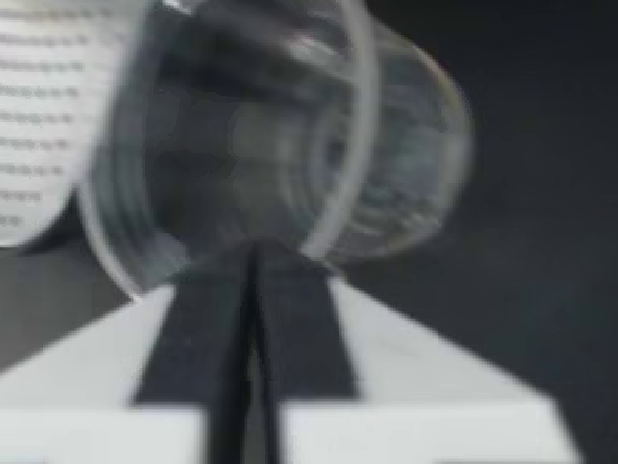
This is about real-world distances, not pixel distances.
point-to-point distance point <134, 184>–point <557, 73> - 107 mm
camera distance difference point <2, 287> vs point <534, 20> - 141 mm
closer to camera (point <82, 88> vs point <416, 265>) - point <416, 265>
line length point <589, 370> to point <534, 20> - 88 mm
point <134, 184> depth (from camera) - 243 mm
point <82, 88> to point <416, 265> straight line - 128 mm
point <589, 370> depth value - 233 mm
